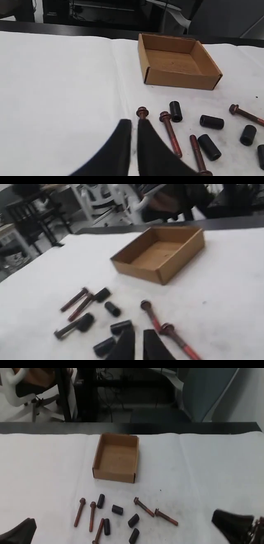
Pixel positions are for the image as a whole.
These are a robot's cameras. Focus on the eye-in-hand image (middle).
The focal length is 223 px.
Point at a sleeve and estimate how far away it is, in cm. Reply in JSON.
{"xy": [121, 326], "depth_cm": 34.7}
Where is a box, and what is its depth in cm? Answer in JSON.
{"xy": [138, 270], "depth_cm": 43.6}
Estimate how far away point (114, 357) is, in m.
0.088
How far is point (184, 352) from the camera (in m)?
0.284
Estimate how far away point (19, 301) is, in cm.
57.7
